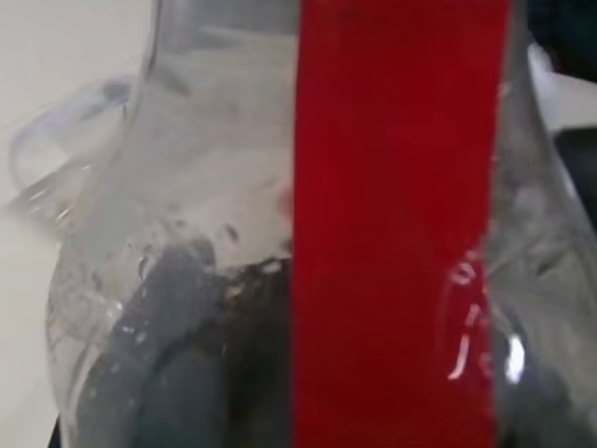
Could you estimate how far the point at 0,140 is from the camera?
1.138ft

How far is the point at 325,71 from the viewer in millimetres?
67

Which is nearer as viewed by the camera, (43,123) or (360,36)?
(360,36)

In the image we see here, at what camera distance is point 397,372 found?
67 millimetres

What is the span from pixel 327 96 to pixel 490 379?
3.6 centimetres

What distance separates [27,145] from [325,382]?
0.330m

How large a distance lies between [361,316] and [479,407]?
0.66 inches

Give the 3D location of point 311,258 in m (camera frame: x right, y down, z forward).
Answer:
(0.001, 0.004, 0.067)

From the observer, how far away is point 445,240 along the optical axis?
0.064 m

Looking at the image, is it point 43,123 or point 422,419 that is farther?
point 43,123

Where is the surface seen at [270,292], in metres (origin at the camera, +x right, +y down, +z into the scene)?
(-0.004, 0.009, 0.073)

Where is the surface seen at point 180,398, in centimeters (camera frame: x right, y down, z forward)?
(-1.5, 2.2, 7.2)

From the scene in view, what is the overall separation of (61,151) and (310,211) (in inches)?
12.44

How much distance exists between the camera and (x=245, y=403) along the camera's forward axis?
72 millimetres

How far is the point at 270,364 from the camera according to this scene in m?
0.072

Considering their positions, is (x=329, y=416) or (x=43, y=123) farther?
(x=43, y=123)

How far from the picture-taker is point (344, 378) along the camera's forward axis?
6.9 centimetres

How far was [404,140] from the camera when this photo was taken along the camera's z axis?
65mm

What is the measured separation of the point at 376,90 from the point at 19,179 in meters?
0.307

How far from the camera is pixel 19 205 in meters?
0.305
